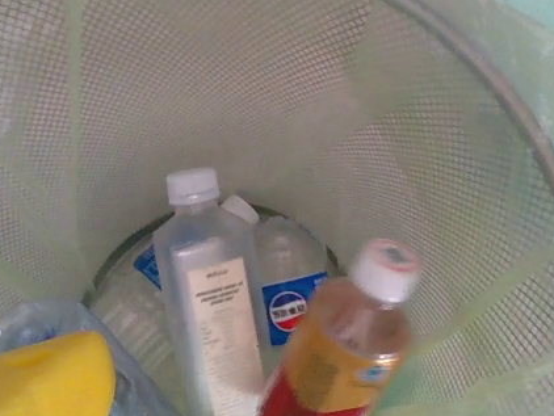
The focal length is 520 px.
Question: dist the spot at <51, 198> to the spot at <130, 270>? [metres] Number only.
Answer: 0.131

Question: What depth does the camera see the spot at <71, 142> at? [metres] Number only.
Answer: 0.256

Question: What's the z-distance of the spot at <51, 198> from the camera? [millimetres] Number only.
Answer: 284

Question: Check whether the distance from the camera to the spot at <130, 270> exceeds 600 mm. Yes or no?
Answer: no

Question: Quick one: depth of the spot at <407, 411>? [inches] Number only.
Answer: 9.6

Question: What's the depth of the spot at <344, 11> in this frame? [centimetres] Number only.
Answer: 18.4

